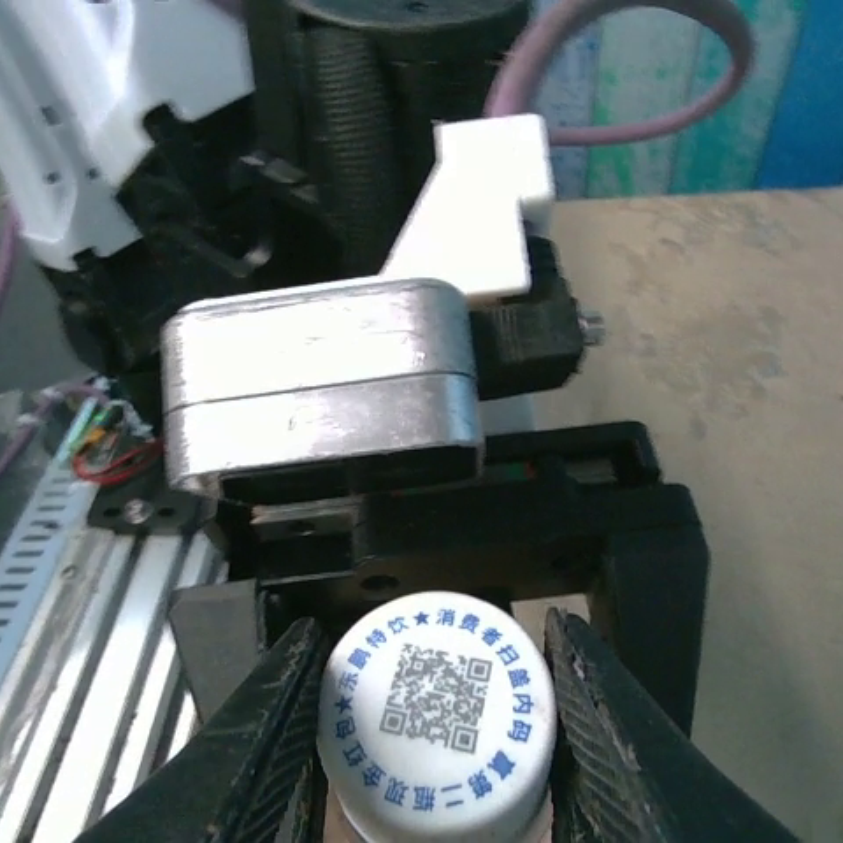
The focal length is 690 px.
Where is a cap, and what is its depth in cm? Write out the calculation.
Location: (432, 712)
Edges: (318, 717), (555, 717)
Size in the image = 555 − 318 = 237 px
True size ≈ 2.8 cm
Distance from the camera = focal length × true size ÷ size in the image = 690 × 2.8 ÷ 237 = 8.2 cm
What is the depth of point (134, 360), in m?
0.384
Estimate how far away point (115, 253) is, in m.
0.350
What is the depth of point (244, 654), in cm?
13.0
